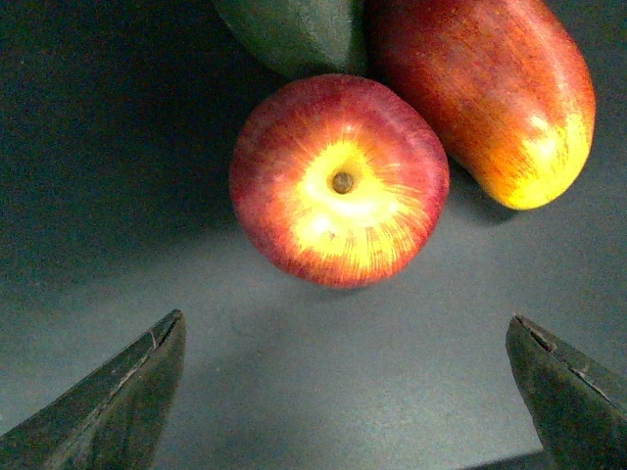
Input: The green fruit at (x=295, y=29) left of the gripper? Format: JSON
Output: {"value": true}
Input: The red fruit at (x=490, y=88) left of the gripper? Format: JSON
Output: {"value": false}
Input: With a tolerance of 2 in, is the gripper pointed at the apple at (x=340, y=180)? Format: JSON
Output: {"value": true}
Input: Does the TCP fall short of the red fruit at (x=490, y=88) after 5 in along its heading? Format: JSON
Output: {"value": false}
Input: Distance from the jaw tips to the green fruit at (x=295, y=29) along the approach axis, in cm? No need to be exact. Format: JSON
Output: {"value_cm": 10}
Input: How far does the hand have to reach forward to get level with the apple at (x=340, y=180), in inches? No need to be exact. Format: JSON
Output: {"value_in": 2}
